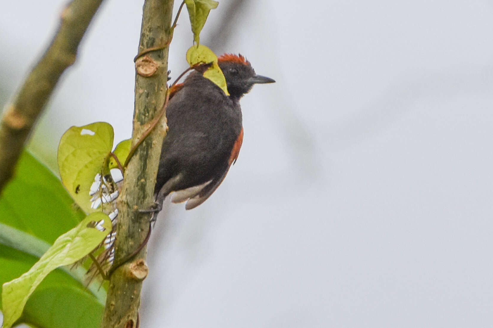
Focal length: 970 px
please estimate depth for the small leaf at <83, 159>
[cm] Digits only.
53.1
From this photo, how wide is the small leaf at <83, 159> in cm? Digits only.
2.6
